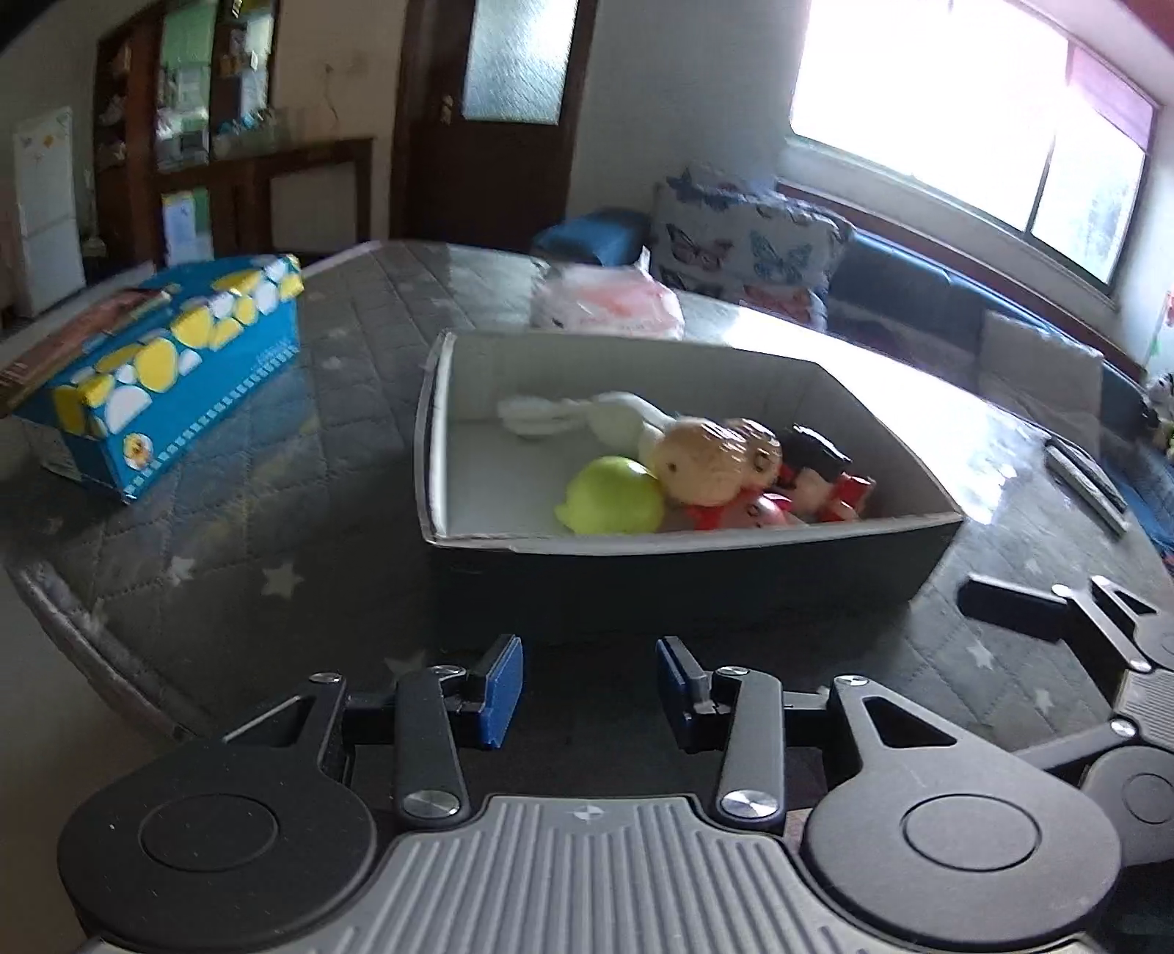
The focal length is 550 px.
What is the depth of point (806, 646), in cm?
26.7
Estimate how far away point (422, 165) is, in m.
2.100
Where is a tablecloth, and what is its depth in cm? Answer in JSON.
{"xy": [241, 558], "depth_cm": 25.2}
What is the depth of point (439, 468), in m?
0.230
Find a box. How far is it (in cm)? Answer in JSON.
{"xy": [682, 580], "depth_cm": 22.0}
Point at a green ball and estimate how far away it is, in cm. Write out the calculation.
Position in the image: (613, 495)
Edges: (564, 495), (664, 495)
Apparent size = 664 − 564 = 100 px
Actual size ≈ 5.0 cm
Depth = focal length × actual size ÷ apparent size = 550 × 5.0 ÷ 100 = 27.5 cm
